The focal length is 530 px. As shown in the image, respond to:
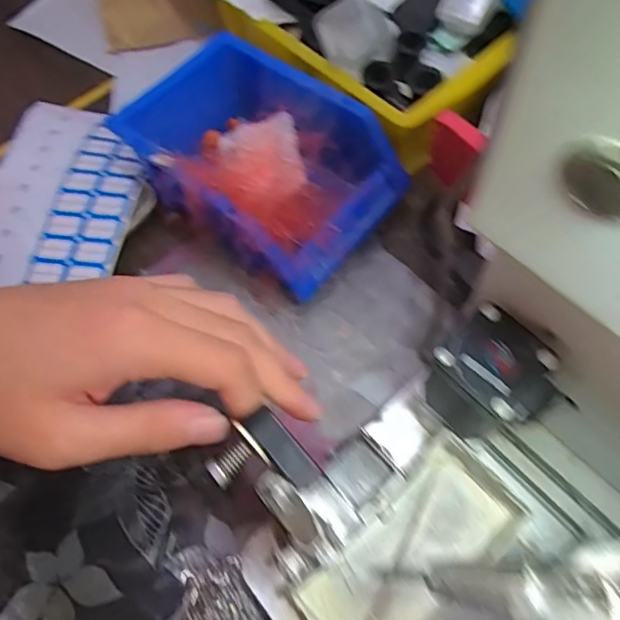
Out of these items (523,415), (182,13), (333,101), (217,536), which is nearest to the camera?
(523,415)

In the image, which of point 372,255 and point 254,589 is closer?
point 254,589

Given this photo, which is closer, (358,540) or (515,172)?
(515,172)

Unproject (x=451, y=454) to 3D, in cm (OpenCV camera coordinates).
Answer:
(7.6, 7.6, 29.1)

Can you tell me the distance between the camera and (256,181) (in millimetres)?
347

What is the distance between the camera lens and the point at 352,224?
0.351 meters

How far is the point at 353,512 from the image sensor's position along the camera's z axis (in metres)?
0.197

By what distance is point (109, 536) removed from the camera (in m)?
0.316

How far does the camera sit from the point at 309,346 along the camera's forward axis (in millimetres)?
360

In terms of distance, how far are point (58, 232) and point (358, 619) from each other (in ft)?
1.040

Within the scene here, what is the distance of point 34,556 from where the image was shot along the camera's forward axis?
31.3 cm

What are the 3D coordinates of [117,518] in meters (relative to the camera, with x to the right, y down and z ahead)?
(-0.113, 0.121, 0.320)

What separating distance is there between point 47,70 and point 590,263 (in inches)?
22.25

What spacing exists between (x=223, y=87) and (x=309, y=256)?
15.8 centimetres

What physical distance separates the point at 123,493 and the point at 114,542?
0.084ft

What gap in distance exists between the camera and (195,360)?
202 mm

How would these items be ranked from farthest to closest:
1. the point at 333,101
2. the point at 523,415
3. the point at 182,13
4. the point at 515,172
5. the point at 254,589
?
the point at 182,13
the point at 333,101
the point at 254,589
the point at 523,415
the point at 515,172

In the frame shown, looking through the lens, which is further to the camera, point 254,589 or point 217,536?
point 217,536

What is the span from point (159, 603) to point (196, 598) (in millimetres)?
21

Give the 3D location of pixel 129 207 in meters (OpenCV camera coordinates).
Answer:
(-0.133, -0.077, 0.384)

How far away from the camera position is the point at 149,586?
0.996 ft

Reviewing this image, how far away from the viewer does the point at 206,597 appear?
29.8cm

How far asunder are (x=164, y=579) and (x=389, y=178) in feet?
0.924
